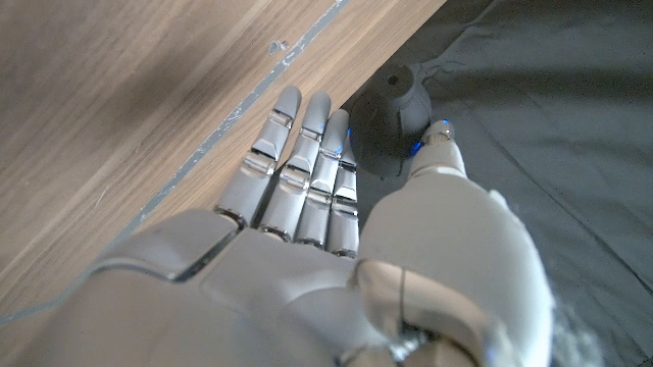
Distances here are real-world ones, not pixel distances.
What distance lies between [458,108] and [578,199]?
30.7 cm

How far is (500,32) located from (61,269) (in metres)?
0.814

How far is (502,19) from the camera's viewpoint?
48.8cm

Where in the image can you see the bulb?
[391, 128]

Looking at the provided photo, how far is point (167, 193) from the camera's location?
0.959 feet

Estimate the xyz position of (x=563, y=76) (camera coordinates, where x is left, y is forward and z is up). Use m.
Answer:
(-0.489, 0.476, 0.223)

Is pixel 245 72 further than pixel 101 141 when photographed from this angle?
Yes

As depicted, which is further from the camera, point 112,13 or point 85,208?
point 85,208

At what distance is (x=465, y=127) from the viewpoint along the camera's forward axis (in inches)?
19.81

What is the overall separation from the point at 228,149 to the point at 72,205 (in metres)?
0.158

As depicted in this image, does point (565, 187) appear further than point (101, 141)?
Yes

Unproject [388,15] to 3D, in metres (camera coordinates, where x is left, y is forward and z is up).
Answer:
(-0.091, 0.363, 0.260)

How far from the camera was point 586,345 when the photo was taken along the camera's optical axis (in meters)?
0.497

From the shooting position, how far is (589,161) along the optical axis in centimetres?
47.8

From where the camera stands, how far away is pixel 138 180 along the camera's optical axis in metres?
0.239

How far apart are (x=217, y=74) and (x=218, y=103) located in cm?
3.4

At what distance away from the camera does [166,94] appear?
0.189 meters

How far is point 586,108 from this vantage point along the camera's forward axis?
474mm
